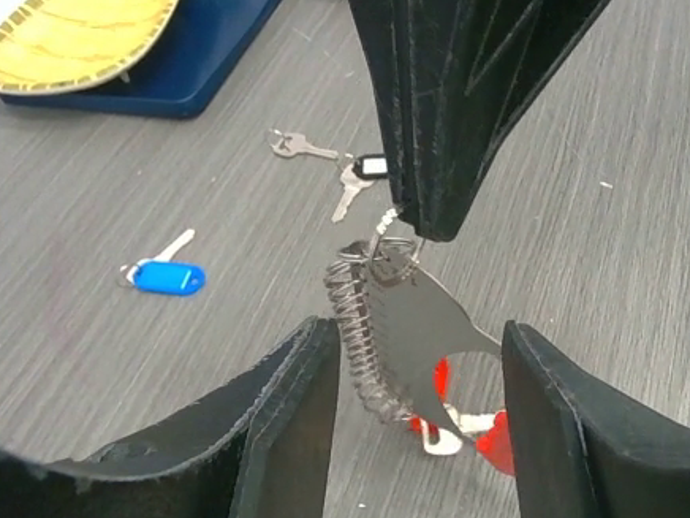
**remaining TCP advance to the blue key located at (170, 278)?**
166 millimeters.

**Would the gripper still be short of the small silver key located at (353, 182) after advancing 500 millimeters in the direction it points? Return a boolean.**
False

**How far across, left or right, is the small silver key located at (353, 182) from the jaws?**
Left 51 millimeters.

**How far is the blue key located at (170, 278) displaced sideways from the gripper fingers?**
Left 166 millimeters.

